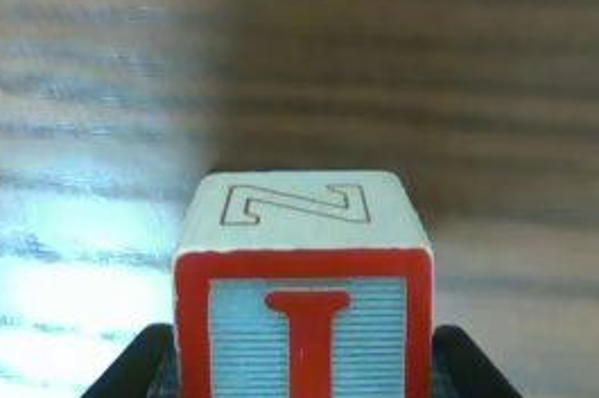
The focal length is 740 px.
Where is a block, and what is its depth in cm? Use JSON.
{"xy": [304, 252], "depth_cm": 8.1}
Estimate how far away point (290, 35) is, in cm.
10.8
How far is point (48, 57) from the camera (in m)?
0.110
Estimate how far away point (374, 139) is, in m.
0.111
